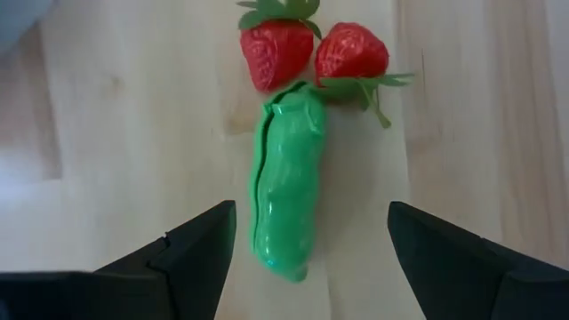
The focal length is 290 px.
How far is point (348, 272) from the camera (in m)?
0.147
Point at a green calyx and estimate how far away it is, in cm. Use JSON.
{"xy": [258, 16], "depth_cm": 11.6}
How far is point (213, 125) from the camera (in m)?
0.145
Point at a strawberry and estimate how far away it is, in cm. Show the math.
Location: (277, 28)
Opposite edges: (241, 47), (312, 43)
Apparent size = √((312 − 241)² + (47 − 43)²) = 71 px
Actual size ≈ 3.1 cm
Distance = focal length × actual size ÷ apparent size = 290 × 3.1 ÷ 71 = 12.7 cm
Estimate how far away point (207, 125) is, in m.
0.145
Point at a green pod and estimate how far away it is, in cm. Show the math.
Location: (291, 132)
Opposite edges: (276, 272), (295, 84)
Apparent size = √((295 − 276)² + (272 − 84)²) = 189 px
Actual size ≈ 8.5 cm
Distance = focal length × actual size ÷ apparent size = 290 × 8.5 ÷ 189 = 13.0 cm
